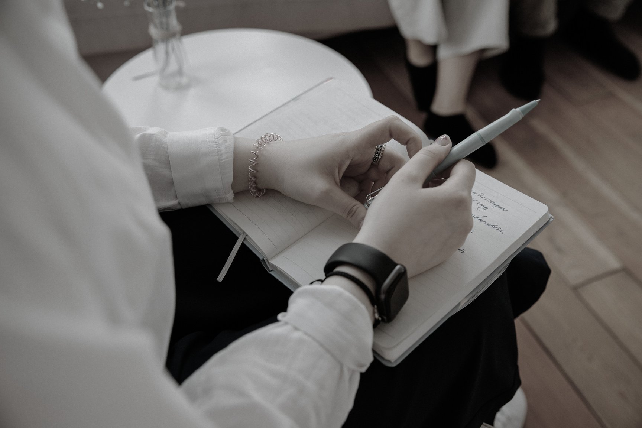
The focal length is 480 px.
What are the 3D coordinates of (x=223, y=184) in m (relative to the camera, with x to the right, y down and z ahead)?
(-0.12, -0.04, 0.58)

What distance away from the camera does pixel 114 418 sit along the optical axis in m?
0.29

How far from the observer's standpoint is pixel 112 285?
293mm

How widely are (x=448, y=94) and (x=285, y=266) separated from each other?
104cm

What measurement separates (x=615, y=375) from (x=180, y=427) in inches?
38.2

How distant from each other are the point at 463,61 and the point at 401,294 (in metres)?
1.09

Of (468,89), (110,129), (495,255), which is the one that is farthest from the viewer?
(468,89)

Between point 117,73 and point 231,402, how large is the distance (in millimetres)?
890

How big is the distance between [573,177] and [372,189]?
0.96 m

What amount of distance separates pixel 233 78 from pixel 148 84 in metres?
0.18

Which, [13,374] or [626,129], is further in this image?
[626,129]

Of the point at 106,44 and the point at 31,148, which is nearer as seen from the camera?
the point at 31,148

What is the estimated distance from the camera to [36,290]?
27 centimetres

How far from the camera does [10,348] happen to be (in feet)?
0.87

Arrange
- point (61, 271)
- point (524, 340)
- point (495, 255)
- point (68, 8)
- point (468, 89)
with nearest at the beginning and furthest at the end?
point (61, 271) → point (495, 255) → point (524, 340) → point (68, 8) → point (468, 89)

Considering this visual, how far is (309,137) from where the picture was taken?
2.17 ft

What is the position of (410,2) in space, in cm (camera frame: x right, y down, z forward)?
(24, -57, 131)

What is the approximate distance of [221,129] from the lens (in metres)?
0.61

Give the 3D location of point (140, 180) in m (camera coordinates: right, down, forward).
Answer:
(-0.13, -0.02, 0.34)

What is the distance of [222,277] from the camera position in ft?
1.88

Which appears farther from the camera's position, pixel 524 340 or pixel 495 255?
pixel 524 340

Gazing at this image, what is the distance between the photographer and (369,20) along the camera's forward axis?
152 cm

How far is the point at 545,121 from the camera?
1.50 meters
